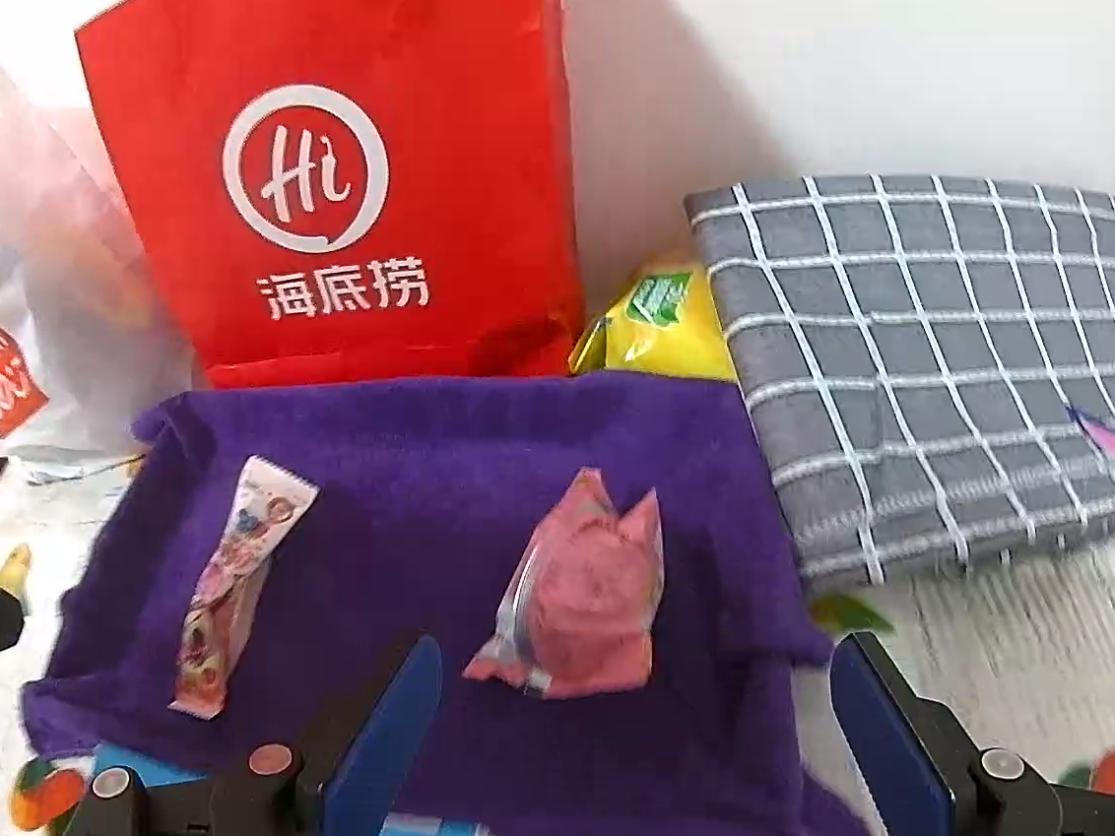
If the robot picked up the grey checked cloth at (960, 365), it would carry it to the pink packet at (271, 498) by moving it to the left in the frame.
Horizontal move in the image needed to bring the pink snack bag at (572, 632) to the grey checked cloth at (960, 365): right.
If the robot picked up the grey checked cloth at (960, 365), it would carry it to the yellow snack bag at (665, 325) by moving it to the left in the frame.
